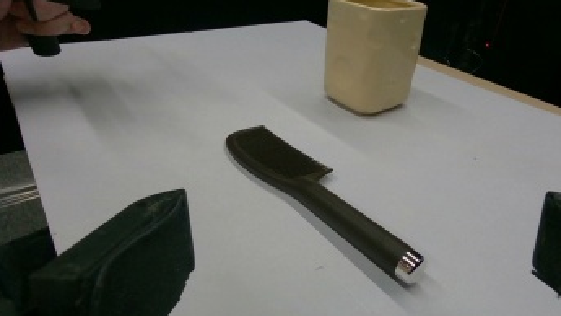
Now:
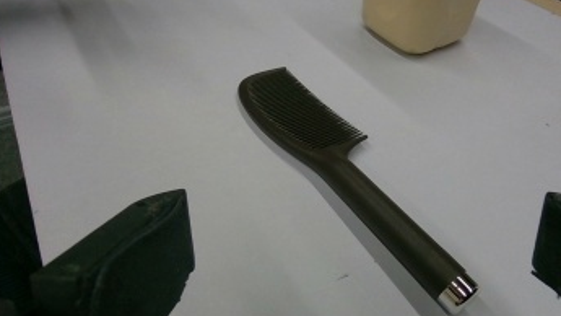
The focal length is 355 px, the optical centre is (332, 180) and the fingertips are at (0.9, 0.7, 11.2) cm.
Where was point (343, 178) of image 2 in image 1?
[315, 195]
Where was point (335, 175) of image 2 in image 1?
[308, 193]
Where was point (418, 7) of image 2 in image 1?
[366, 77]
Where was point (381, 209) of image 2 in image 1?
[345, 213]
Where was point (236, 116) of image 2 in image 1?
[224, 160]
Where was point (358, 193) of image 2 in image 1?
[327, 204]
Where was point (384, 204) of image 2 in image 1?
[348, 209]
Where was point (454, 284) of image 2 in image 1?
[404, 258]
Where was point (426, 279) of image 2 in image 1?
[384, 259]
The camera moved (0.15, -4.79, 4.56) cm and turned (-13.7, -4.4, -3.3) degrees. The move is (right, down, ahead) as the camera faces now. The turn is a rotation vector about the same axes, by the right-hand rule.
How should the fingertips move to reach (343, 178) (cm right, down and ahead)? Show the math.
Same point in image 1: (315, 195)
Lens distortion: small
Corrected for the turn = (315, 195) rotated by (13.7, 4.4, 3.3) degrees = (344, 109)
Shift in y = 109 − 178 = -69 px
Pixels from centre = 109 − 180 = -71 px
Depth = (focal length × move down − pixels from centre × move ahead) / shift = (355 × (-4.79) − (-71) × 4.56) / (-69) = (-1700.45 − (-323.76)) / (-69) = -1376.69 / (-69) = 20.0 cm
Right of the camera = (x − centre x) × depth / focal length = (343 − 332) × 20.0 / 355 = 0.6 cm
Down from the camera = (y − centre y) × depth / focal length = (178 − 180) × 20.0 / 355 = -0.1 cm
Offset = (right, down, depth) − fingertips = (0.6, -0.1, 20.0) − (0.9, 0.7, 11.2) = (-0.3, -0.8, 8.8) cm
Would closing now pinch that exact spot? no
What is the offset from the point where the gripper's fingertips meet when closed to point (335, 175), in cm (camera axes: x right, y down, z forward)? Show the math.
Same point in image 1: (308, 193)
Lens distortion: small
Corrected for the turn = (308, 193) rotated by (13.7, 4.4, 3.3) degrees = (337, 107)
Shift in y = 107 − 175 = -68 px
Pixels from centre = 107 − 180 = -73 px
Depth = (focal length × move down − pixels from centre × move ahead) / shift = (355 × (-4.79) − (-73) × 4.56) / (-68) = (-1700.45 − (-332.88)) / (-68) = -1367.57 / (-68) = 20.1 cm
Right of the camera = (x − centre x) × depth / focal length = (335 − 332) × 20.1 / 355 = 0.2 cm
Down from the camera = (y − centre y) × depth / focal length = (175 − 180) × 20.1 / 355 = -0.3 cm
Offset = (right, down, depth) − fingertips = (0.2, -0.3, 20.1) − (0.9, 0.7, 11.2) = (-0.7, -1.0, 8.9) cm
Would closing now pinch that exact spot? no
